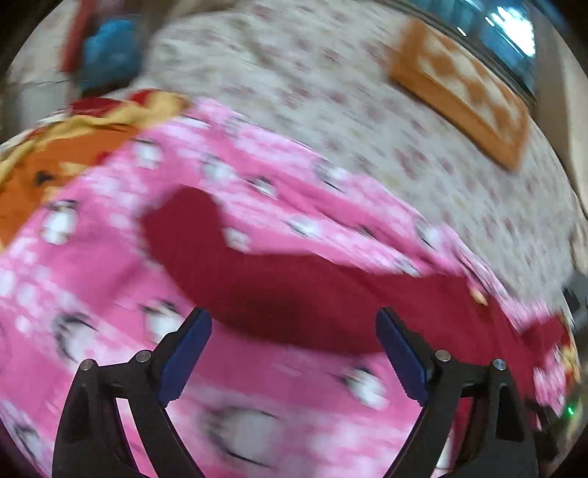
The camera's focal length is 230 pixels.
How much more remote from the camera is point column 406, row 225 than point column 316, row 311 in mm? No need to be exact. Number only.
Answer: 131
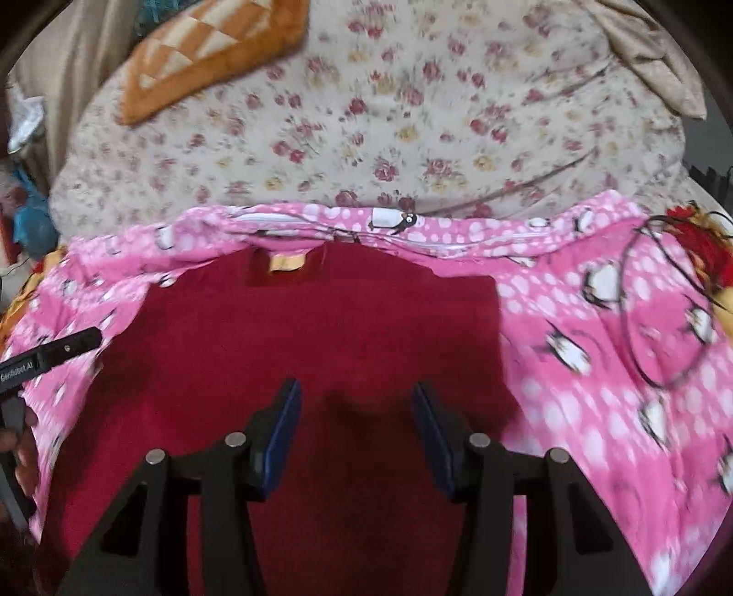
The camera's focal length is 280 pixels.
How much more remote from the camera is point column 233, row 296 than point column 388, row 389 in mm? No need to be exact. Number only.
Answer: 88
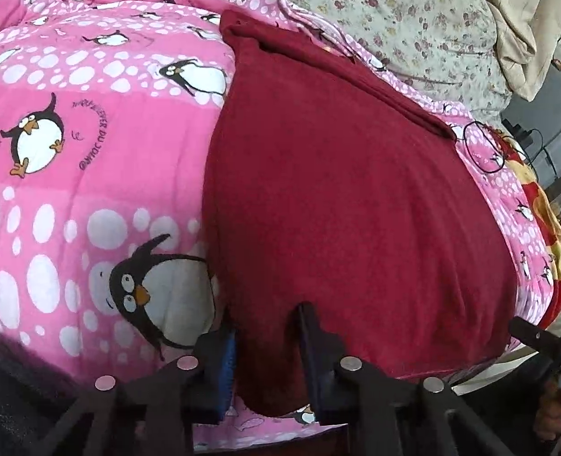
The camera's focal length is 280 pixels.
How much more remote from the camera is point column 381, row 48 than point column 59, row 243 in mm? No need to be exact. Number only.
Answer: 378
